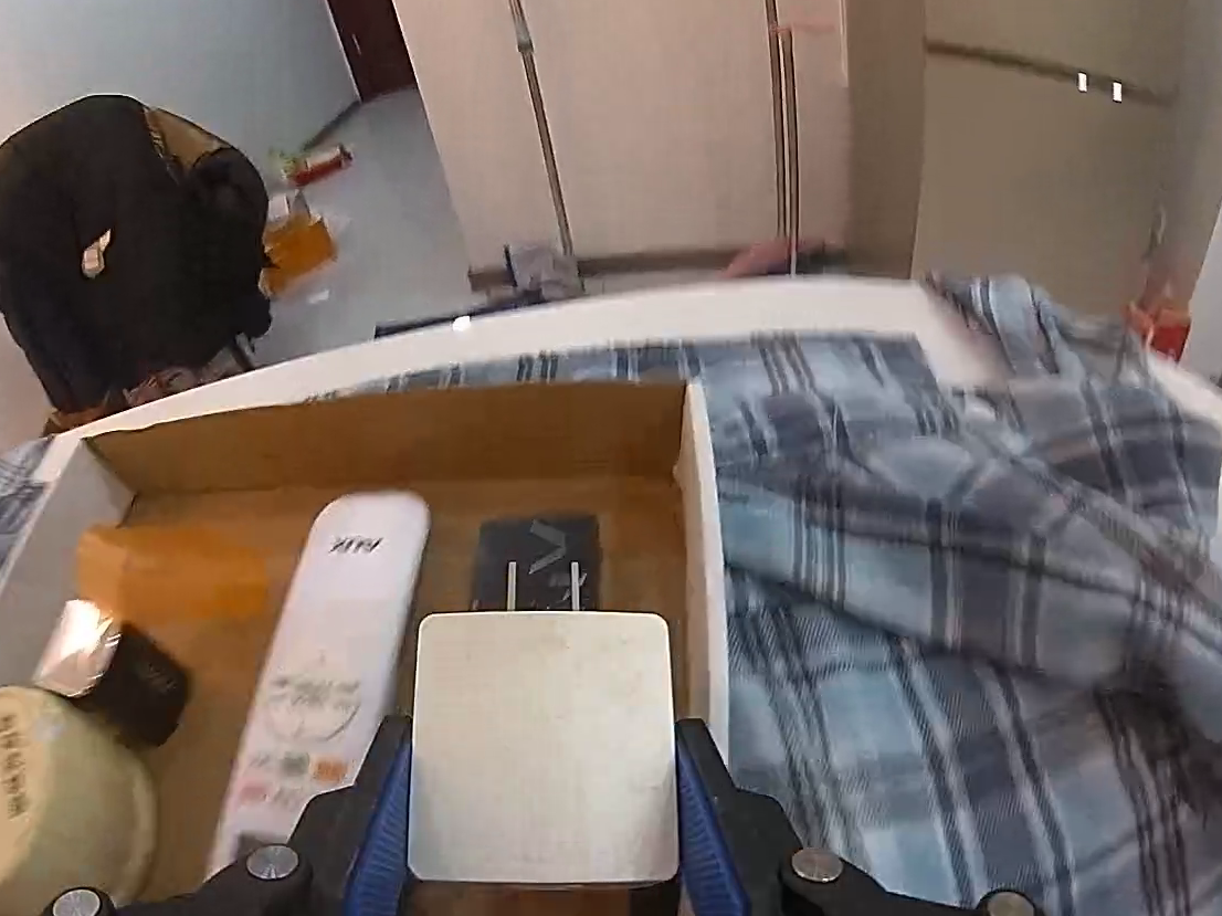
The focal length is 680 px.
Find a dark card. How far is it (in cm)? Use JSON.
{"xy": [536, 558], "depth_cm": 18.5}
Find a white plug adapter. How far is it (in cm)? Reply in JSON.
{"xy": [541, 746], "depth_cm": 11.1}
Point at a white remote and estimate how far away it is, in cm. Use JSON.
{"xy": [329, 663], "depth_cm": 18.0}
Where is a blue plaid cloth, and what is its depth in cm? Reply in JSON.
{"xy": [1036, 652], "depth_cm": 14.3}
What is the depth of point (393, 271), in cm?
186.1
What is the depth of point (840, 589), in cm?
18.1
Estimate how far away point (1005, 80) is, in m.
0.646
